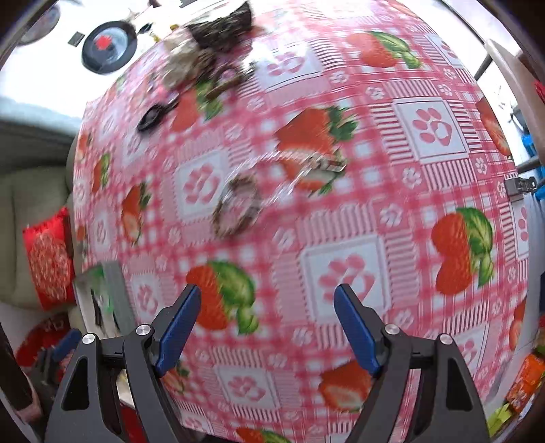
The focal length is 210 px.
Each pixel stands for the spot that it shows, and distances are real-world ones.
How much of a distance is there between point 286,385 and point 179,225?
0.22m

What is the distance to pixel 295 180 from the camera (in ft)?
0.61

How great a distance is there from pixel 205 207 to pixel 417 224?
0.685 ft

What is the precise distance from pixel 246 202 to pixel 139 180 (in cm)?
18.2

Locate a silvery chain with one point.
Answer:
(307, 170)

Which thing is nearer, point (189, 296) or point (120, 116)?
point (189, 296)

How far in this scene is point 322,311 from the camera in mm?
175

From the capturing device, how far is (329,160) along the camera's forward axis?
0.574 feet

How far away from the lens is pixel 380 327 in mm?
72

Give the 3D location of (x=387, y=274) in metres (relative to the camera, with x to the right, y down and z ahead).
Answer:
(0.104, 0.036, 0.157)

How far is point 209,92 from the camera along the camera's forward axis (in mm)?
201

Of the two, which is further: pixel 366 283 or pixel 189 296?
pixel 366 283

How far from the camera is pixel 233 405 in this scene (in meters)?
0.21

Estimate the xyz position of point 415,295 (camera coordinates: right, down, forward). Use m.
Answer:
(0.133, 0.057, 0.147)

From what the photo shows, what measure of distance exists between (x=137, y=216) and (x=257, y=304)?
208 millimetres

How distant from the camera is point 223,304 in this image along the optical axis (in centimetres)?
20.8

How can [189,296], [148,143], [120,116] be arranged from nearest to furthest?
[189,296], [148,143], [120,116]

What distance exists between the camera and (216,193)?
213 millimetres

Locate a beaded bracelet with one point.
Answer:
[237, 210]
